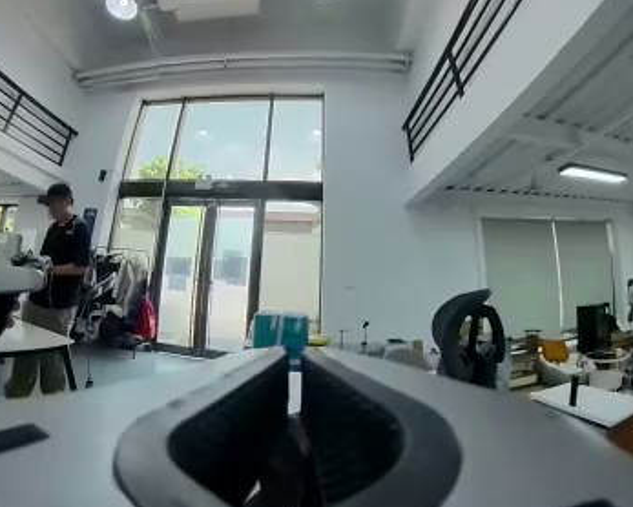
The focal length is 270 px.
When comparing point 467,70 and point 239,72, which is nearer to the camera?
point 467,70

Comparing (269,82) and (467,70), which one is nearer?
(467,70)

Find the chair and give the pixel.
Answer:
(469, 332)

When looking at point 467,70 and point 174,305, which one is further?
point 174,305

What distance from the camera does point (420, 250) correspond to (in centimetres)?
363.0

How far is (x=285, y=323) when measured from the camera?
2613 millimetres

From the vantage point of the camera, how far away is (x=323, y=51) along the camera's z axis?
3.470 meters

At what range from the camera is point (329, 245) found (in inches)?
145.00

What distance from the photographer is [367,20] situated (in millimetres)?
3503

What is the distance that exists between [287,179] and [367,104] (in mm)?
1754

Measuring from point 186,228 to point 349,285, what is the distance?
2476 millimetres

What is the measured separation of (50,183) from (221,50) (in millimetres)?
3607

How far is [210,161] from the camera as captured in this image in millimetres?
3956

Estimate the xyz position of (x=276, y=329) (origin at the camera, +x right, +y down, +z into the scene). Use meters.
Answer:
(-0.371, 0.719, 2.589)

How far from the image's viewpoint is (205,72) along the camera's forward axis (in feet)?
12.434

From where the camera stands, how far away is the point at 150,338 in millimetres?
3455

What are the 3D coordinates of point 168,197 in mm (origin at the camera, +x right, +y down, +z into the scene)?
(-2279, -812, 3852)

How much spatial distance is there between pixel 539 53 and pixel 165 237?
4.600 m
